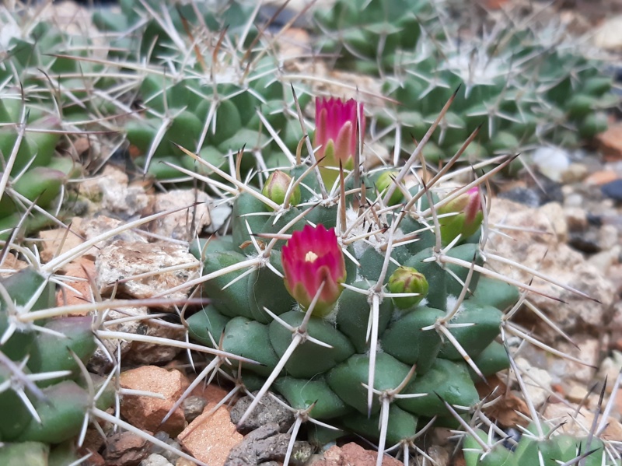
> Taking depth into account, what's the distance between the dark pebble at pixel (522,196) and the tan rock chip at pixel (153,405)?
113 mm
> How far is the dark pebble at pixel (522,196) from me, looking through this camera?
219 mm
> Which has more distance from the camera: the small pebble at pixel (551,162) or the green flower bud at pixel (461,216)?
the small pebble
